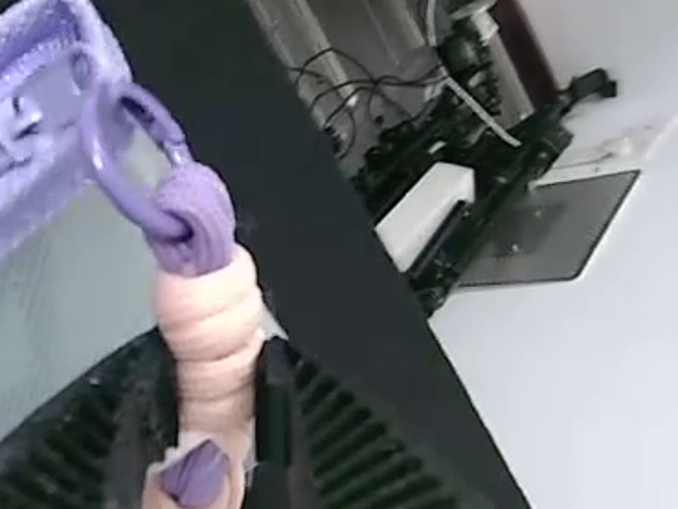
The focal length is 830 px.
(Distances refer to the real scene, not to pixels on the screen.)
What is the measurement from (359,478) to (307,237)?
0.264 metres

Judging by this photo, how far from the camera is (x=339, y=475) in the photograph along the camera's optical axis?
0.101m

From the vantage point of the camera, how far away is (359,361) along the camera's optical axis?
37.4 cm

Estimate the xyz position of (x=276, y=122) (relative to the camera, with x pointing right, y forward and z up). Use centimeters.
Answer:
(-2.7, 35.8, 5.7)

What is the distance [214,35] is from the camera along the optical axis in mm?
342

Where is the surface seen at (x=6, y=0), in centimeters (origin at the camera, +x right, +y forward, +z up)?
(-11.7, 28.8, 8.9)

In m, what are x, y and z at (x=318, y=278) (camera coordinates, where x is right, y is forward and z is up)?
(-0.009, 0.364, -0.011)

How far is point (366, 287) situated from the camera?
38.1cm

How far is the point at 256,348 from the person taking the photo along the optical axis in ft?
0.442

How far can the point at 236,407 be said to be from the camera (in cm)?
13.4

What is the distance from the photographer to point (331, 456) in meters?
0.104

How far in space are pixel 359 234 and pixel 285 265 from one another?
0.148ft

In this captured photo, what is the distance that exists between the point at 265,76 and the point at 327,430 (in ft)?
0.881

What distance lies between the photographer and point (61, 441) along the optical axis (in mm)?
105

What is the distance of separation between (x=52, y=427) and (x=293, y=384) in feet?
0.110

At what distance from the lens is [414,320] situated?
1.308 ft
